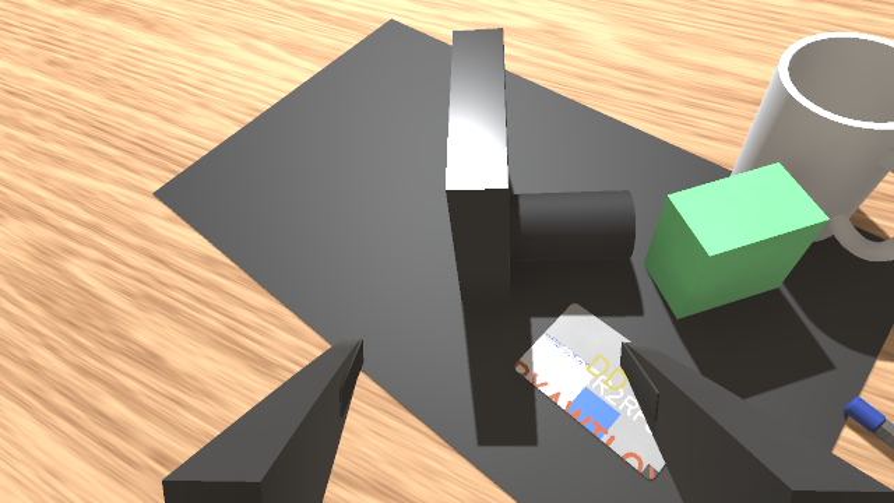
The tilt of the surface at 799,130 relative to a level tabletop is 89°.
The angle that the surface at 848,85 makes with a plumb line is 1°.
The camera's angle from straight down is 35°.
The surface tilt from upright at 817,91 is 1°.
